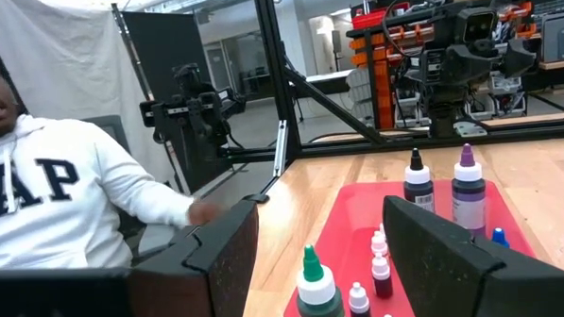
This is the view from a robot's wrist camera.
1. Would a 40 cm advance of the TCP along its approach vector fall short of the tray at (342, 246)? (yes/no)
No.
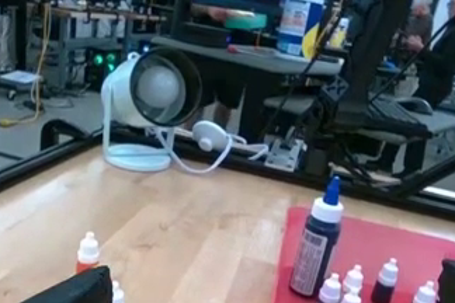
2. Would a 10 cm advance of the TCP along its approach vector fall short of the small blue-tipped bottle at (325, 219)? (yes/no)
Yes.
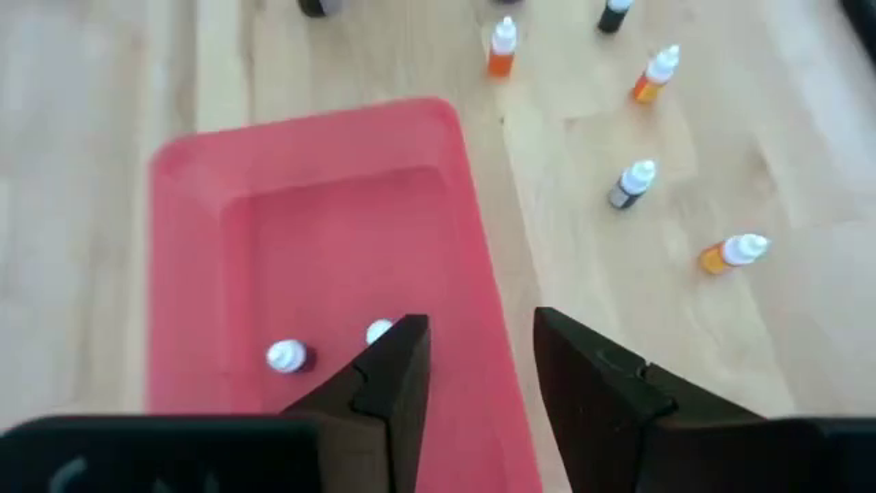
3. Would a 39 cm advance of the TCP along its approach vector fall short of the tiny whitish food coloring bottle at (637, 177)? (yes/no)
No.
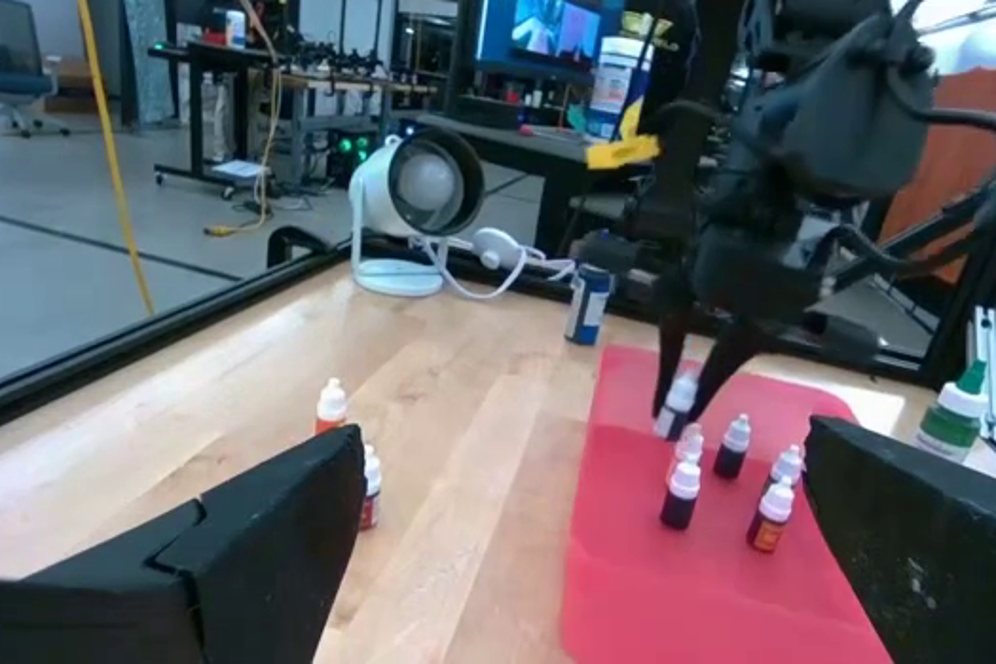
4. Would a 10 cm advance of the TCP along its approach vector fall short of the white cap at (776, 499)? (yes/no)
Yes.
